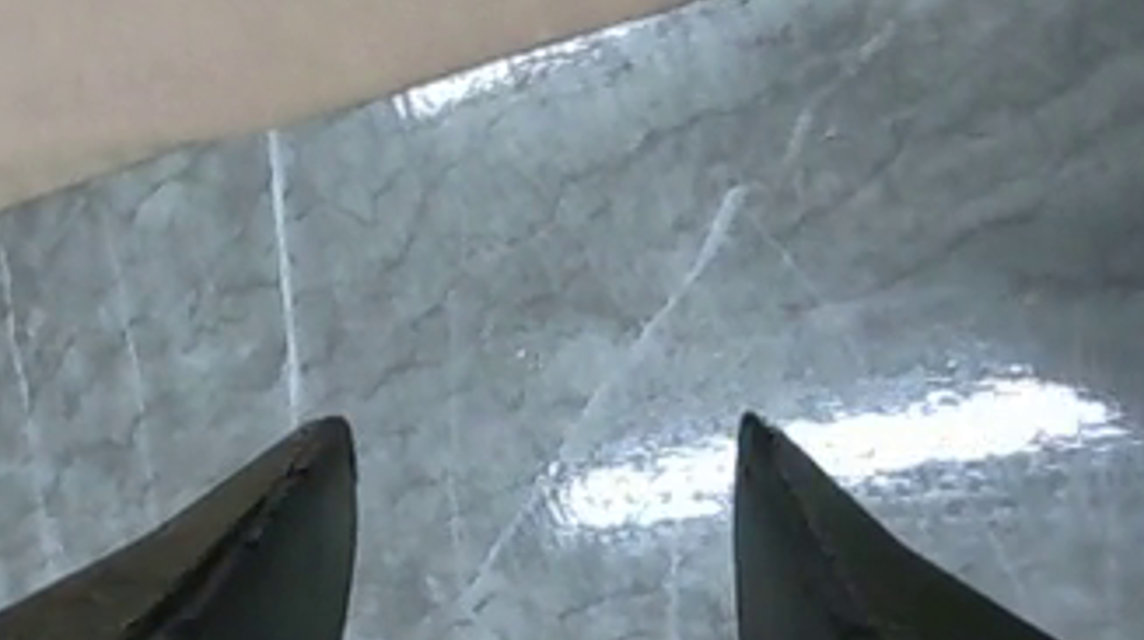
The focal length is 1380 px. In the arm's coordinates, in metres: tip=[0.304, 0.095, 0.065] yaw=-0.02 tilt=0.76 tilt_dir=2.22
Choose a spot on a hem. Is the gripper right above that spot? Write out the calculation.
Hem: at (281, 110)
Spot straight below the gripper: (752, 318)
Offset right in the picture: about -0.082 m
Offset up in the picture: about 0.023 m
Picture right, in the arm's axes = (cos(yaw), sin(yaw)) = (cos(-0.02), sin(-0.02)) = (1.000, -0.020)
Picture up, in the arm's axes = (-sin(yaw), cos(yaw)) = (0.020, 1.000)
Move = offset right * picture right + offset up * picture up = -0.082 * (1.000, -0.020) + 0.023 * (0.020, 1.000) = (-0.082, 0.025) m
Target = tip + move = (0.304, 0.095) + (-0.082, 0.025) = (0.222, 0.120) m
Length of the move = sqrt((-0.082)^2 + 0.025^2) = 0.086 m
Lined up (within 0.02 m)? 0.086 >= 0.02, so no
